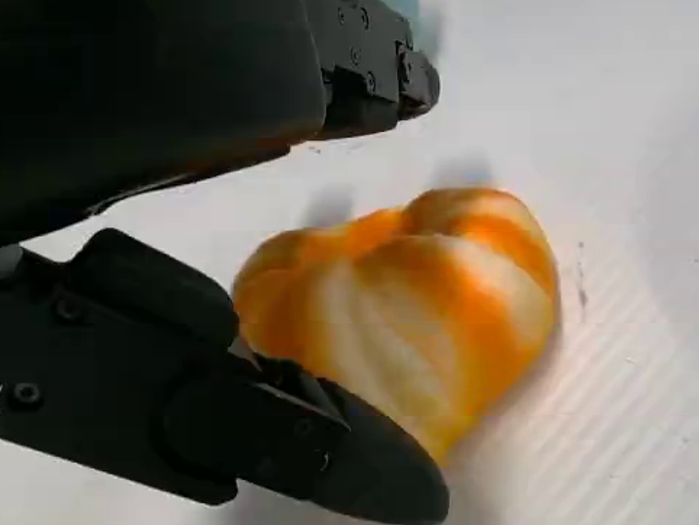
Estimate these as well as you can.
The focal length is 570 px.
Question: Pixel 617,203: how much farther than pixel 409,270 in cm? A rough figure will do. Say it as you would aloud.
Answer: four centimetres

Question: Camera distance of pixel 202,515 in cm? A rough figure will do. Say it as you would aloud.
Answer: eighteen centimetres

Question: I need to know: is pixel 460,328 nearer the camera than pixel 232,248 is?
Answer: yes

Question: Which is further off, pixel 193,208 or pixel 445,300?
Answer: pixel 193,208

